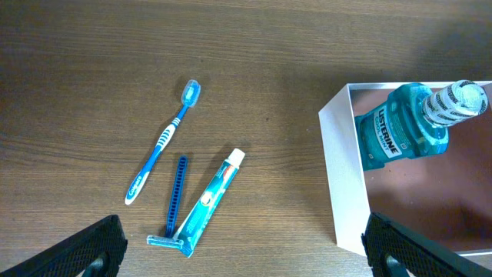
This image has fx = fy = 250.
Name the side of the mouthwash bottle located at [402, 129] where the toothpaste tube isn't, right or left.
Answer: right
Calling sorted(objects, key=lambda o: o.y) on pixel coordinates with y pointing down, which is first, the toothpaste tube or the mouthwash bottle located at [402, 129]?
Answer: the mouthwash bottle
If a tape measure were stretched from the toothpaste tube to the mouthwash bottle located at [402, 129], which way would it unroll in the image, right or left?
Answer: right
Viewed upside down, would the mouthwash bottle located at [402, 129] look higher in the photo than the toothpaste tube?
Answer: no
